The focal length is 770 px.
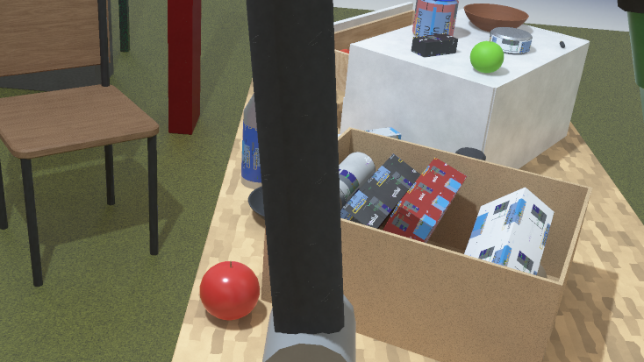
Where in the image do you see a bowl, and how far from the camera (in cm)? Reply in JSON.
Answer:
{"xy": [494, 14], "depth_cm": 178.1}

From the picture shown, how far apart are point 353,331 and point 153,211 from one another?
1.721 m

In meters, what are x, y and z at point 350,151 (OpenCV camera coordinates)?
(0.049, -0.051, 1.322)

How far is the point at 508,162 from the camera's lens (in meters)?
1.562

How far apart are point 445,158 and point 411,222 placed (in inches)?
8.14

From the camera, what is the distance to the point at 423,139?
150.8 cm

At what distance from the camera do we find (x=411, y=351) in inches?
41.78

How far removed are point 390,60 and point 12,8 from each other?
1.398m

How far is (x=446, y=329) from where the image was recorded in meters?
1.024

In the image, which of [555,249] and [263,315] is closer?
[263,315]

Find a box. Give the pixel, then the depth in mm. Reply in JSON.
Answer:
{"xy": [434, 45], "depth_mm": 1506}

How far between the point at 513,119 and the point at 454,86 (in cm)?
15.7

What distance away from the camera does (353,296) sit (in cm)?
106.7

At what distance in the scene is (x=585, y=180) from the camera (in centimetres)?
160.2

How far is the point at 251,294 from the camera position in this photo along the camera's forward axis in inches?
41.78

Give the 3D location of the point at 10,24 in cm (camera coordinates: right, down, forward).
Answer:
(-95.4, -48.0, 236.0)

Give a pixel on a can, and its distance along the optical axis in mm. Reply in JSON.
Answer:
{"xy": [511, 39], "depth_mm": 1555}

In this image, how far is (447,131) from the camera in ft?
4.815

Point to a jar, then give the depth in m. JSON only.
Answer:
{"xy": [435, 10], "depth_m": 1.580}

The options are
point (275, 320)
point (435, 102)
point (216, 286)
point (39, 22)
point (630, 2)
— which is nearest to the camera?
point (630, 2)
